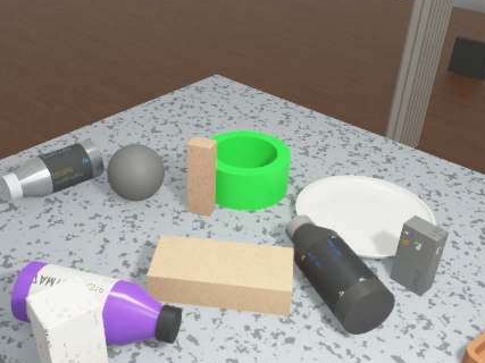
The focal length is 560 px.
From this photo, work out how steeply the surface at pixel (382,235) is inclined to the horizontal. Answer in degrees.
~0°.
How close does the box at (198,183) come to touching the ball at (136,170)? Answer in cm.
~3.5cm.
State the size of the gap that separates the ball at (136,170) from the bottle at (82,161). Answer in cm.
~2.1cm.
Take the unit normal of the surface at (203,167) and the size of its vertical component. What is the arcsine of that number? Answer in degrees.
~0°.
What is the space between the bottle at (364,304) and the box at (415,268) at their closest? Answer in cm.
~3.8cm.
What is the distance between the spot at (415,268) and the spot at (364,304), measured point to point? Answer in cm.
~8.6cm.
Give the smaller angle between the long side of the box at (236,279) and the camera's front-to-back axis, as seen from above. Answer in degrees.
~86°.
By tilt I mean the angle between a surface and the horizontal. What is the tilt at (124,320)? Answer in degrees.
~58°.
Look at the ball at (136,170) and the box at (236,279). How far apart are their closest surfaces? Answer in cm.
~8.6cm.
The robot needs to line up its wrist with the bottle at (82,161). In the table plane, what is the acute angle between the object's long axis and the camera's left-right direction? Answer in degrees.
~42°.
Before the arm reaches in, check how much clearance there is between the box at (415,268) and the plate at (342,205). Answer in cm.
~0.6cm.
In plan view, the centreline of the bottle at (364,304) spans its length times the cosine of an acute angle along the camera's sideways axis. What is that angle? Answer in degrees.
~66°.
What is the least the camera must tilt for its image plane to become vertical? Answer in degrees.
~33°.
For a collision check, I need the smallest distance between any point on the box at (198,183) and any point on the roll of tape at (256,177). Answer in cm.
~0.8cm.
